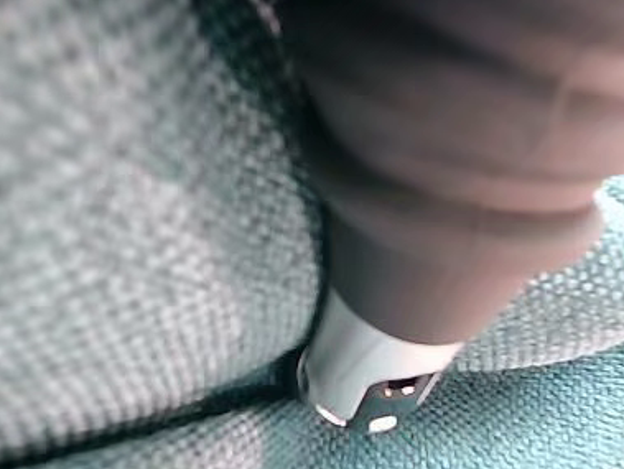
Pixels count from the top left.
### I'd like the distance from the camera to the spot at pixel [499, 427].
[A] 8.8 inches [B] 13.6 inches [C] 5.7 inches [D] 3.7 inches
D

### depth of the spot at pixel [280, 344]
[A] 6.6 inches [B] 27.0 inches [C] 13.4 inches [D] 3.3 inches
D

### Depth of the spot at pixel [600, 292] from the viewer?
[A] 1.7 inches [B] 3.2 inches [C] 0.9 inches
B

### Compute the norm of the vector from the spot at pixel [280, 344] to the spot at pixel [145, 415]. Measure in inches.
0.9 inches.

### At what distance from the camera does the spot at pixel [124, 300] appear?
[A] 1.3 inches [B] 4.9 inches [C] 2.5 inches
C

### How much further from the lens than the spot at pixel [147, 275] is the spot at pixel [493, 352]?
[A] 1.0 inches [B] 1.8 inches [C] 3.2 inches [D] 0.6 inches
A

### Camera-to-spot at pixel [145, 415] range?
[A] 1.7 inches [B] 2.9 inches
B

### What is the distance between the spot at pixel [493, 352] and the spot at pixel [124, 300], measured point to point?
[A] 2.6 inches [B] 4.0 inches
A

